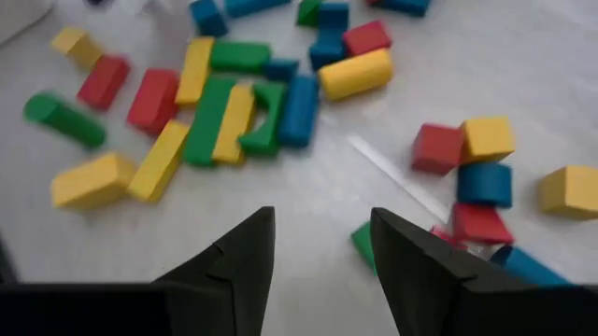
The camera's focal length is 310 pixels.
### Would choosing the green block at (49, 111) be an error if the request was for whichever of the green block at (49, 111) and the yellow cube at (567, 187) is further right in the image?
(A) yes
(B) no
A

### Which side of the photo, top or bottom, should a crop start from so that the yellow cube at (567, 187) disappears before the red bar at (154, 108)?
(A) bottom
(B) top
A

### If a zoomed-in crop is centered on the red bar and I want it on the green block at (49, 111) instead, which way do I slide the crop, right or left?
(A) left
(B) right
A

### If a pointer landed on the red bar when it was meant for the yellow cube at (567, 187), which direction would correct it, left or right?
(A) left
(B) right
B

